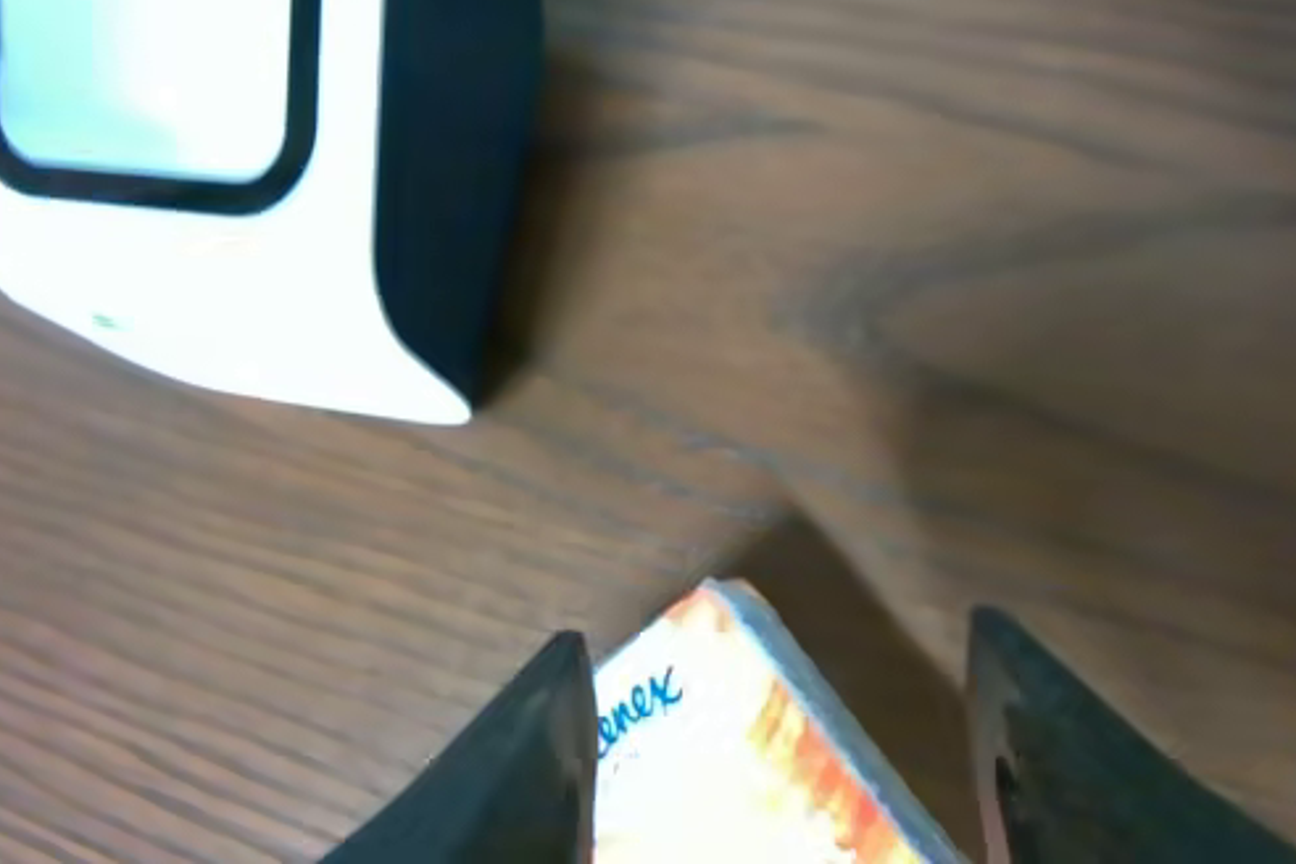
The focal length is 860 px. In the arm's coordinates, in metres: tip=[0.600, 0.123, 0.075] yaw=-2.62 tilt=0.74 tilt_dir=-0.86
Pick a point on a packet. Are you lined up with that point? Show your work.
Packet: at (744, 759)
Spot straight below the gripper: (811, 680)
Gap right in the image: about -0.010 m
Gap up in the image: about -0.012 m
Image right, in the arm's axes = (cos(yaw), sin(yaw)) = (cos(-2.62), sin(-2.62)) = (-0.867, -0.498)
Image up, in the arm's axes = (-sin(yaw), cos(yaw)) = (0.498, -0.867)
Move = gap right * image right + gap up * image up = -0.010 * (-0.867, -0.498) + (-0.012) * (0.498, -0.867) = (0.003, 0.015) m
Goal = tip + move = (0.600, 0.123) + (0.003, 0.015) = (0.603, 0.138) m
Distance to move = sqrt(0.003^2 + 0.015^2) = 0.015 m
Lined up (within 0.02 m)? 0.015 < 0.02, so yes
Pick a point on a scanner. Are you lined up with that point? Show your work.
Scanner: at (214, 154)
Spot straight below the gripper: (811, 680)
Gap right in the image: about -0.090 m
Gap up in the image: about 0.080 m
Image right, in the arm's axes = (cos(yaw), sin(yaw)) = (cos(-2.62), sin(-2.62)) = (-0.867, -0.498)
Image up, in the arm's axes = (-sin(yaw), cos(yaw)) = (0.498, -0.867)
Move = gap right * image right + gap up * image up = -0.090 * (-0.867, -0.498) + 0.080 * (0.498, -0.867) = (0.118, -0.025) m
Goal = tip + move = (0.600, 0.123) + (0.118, -0.025) = (0.718, 0.098) m
Distance to move = sqrt(0.118^2 + (-0.025)^2) = 0.121 m
Lined up (within 0.02 m)? 0.121 >= 0.02, so no
